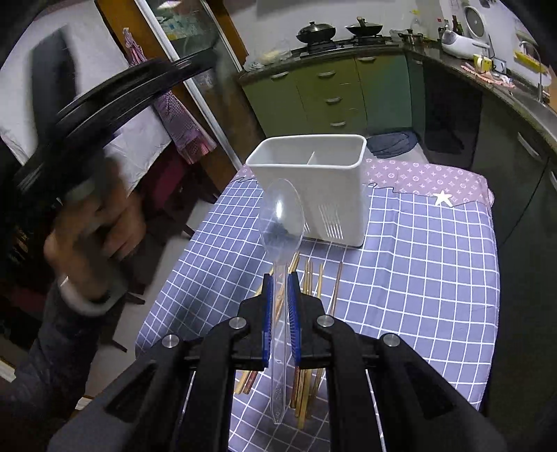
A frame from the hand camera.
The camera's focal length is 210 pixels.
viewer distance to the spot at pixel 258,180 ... 27.5 cm
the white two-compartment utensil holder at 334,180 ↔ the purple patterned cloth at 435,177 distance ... 27.7 cm
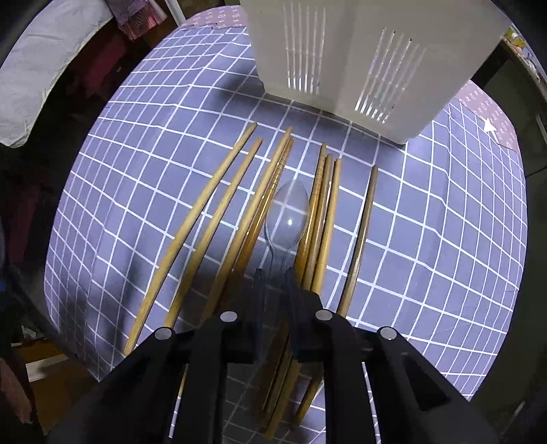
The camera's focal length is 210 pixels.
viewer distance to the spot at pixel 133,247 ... 16.3 cm
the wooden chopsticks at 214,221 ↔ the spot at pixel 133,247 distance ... 8.7 cm
